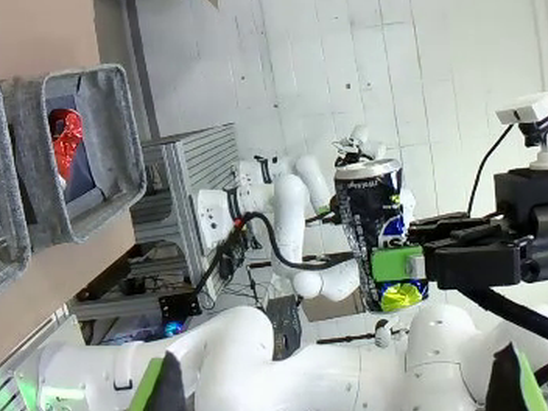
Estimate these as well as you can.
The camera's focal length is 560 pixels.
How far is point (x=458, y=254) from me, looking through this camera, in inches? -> Approximately 14 inches
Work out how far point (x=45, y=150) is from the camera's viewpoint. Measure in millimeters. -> Approximately 648 millimeters
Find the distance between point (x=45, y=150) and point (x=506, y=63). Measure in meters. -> Approximately 3.37 meters
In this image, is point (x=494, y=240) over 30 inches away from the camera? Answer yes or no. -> No
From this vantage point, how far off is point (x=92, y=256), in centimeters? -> Approximately 89 centimeters
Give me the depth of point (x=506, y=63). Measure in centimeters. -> Approximately 338 centimeters
